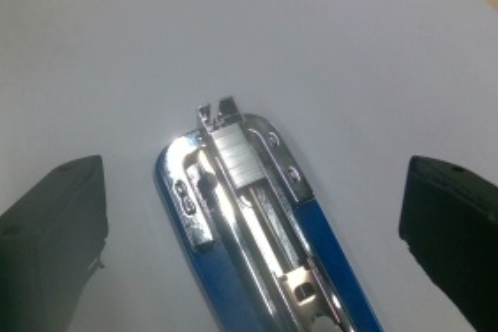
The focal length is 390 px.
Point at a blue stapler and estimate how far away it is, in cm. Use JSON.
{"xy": [272, 271], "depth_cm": 12.6}
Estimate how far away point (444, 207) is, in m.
0.08
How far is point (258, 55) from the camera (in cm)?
20.2
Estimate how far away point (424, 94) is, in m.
0.19
